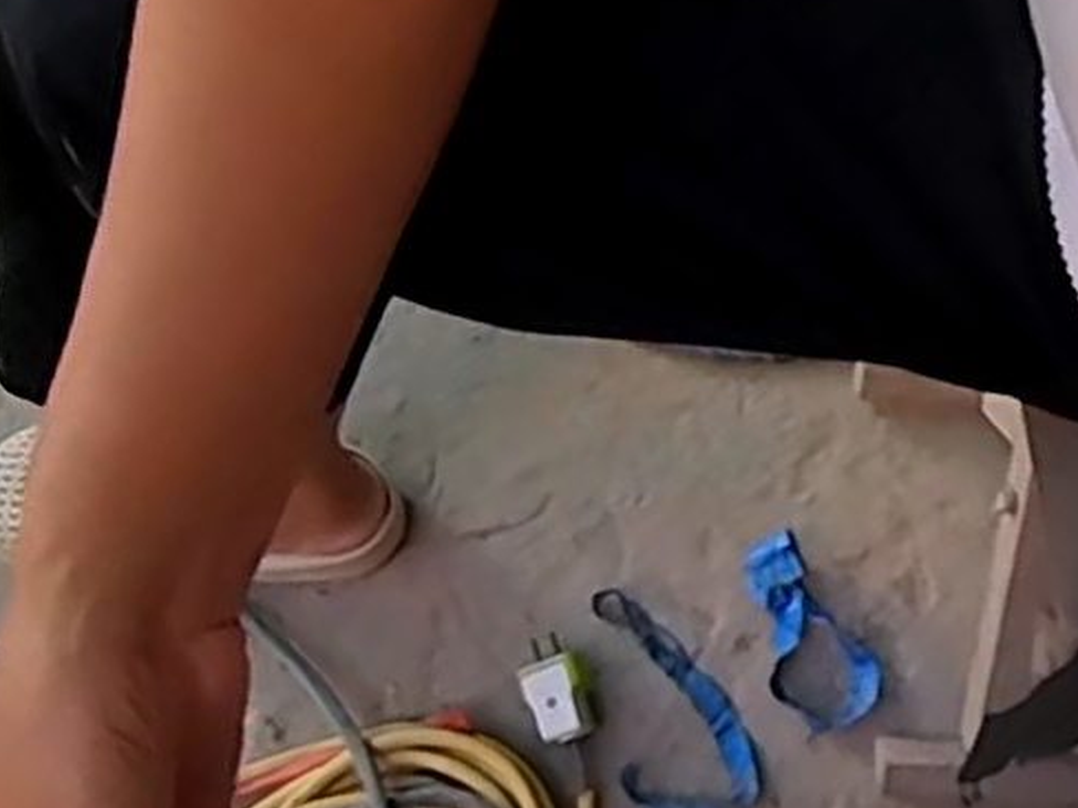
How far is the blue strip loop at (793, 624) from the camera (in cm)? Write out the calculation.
Edge pixels: (745, 554), (859, 721)
Real size ≈ 11.8 cm
Size in the image = √((859 − 745)² + (721 − 554)²) = 202 px
Focal length ≈ 1370 px
Depth = focal length × real size ÷ size in the image = 1370 × 11.8 ÷ 202 = 80.0 cm
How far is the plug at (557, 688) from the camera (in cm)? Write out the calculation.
Edge pixels: (532, 638), (567, 743)
Real size ≈ 6.3 cm
Size in the image = √((567 − 532)² + (743 − 638)²) = 111 px
Depth = focal length × real size ÷ size in the image = 1370 × 6.3 ÷ 111 = 77.8 cm
